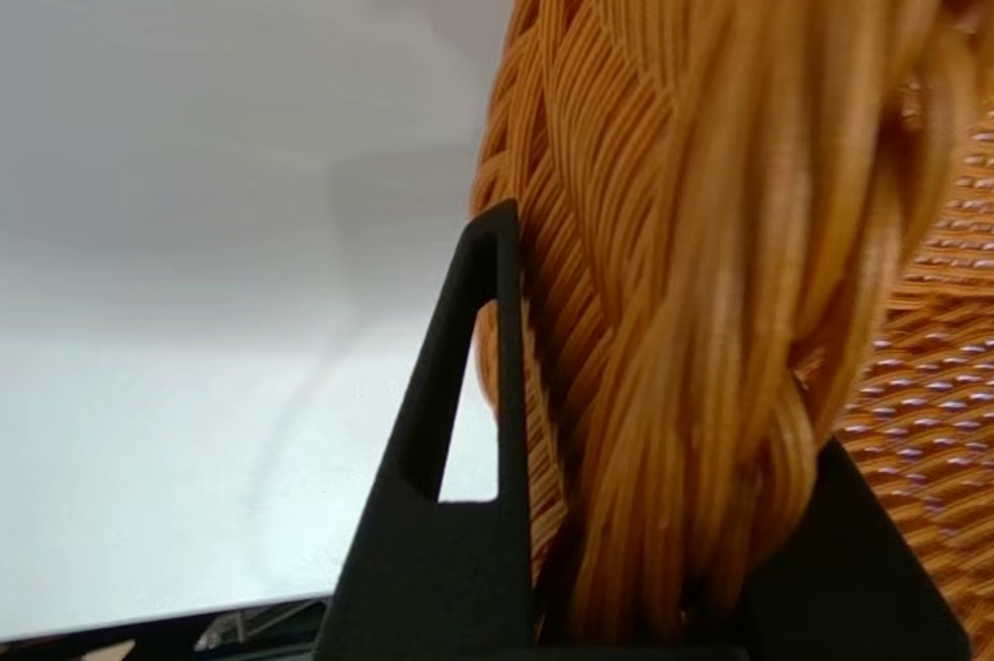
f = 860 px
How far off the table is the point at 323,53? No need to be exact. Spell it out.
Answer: Zero centimetres
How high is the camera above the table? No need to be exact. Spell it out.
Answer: Eighteen centimetres
